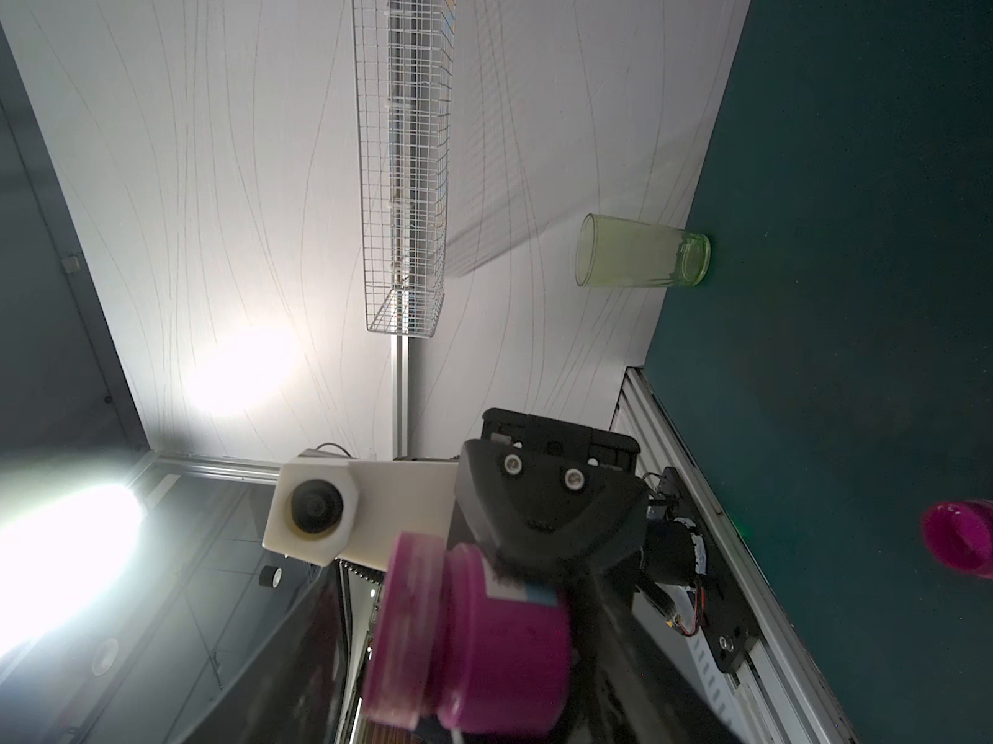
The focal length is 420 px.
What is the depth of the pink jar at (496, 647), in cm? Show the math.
Real size ≈ 3.7 cm
Edges: (376, 623), (570, 662)
Size in the image = √((570 − 376)² + (662 − 623)²) = 198 px
Distance from the camera = focal length × real size / size in the image = 420 × 3.7 / 198 = 7.8 cm
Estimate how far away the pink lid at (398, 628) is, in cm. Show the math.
Real size ≈ 1.1 cm
Edges: (376, 624), (435, 635)
Size in the image = √((435 − 376)² + (635 − 624)²) = 60 px
Distance from the camera = focal length × real size / size in the image = 420 × 1.1 / 60 = 7.7 cm
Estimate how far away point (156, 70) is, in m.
0.613
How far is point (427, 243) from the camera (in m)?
0.660
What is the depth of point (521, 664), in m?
0.077
